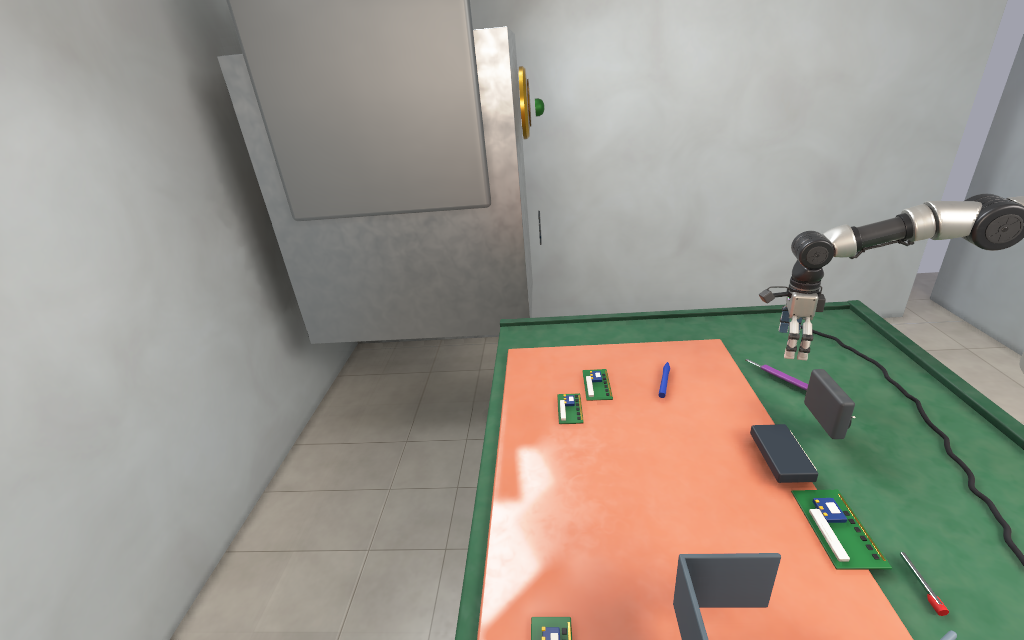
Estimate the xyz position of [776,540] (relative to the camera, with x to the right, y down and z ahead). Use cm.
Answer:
(48.1, 40.1, 88.2)

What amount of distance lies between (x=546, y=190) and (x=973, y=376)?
7.821ft

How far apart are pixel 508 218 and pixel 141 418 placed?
1408mm

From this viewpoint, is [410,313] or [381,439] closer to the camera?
[410,313]

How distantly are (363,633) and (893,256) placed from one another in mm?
3284

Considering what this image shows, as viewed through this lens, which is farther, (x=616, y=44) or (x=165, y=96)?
(x=616, y=44)

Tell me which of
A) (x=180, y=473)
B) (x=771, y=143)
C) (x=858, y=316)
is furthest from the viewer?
(x=771, y=143)

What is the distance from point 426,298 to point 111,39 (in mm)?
1305

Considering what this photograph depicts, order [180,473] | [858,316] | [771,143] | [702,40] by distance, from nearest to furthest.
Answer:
[858,316], [180,473], [702,40], [771,143]

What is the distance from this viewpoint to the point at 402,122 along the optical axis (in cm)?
168.7

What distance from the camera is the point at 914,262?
2.831m

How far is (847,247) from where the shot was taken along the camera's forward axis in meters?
1.065

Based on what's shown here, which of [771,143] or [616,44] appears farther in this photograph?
[771,143]

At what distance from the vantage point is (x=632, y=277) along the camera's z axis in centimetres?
296.4

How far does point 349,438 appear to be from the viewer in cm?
244.0

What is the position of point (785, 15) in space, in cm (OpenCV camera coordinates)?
(129.4, -144.1, 229.4)

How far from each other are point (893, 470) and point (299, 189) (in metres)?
1.958

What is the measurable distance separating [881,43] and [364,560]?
326.4 centimetres

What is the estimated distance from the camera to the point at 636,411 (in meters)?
1.229

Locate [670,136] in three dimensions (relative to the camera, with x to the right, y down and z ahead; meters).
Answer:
(0.841, -0.974, 2.572)

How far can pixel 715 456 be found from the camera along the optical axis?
1.073 meters

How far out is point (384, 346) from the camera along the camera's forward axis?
3231mm

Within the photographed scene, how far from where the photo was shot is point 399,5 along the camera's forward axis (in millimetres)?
1523
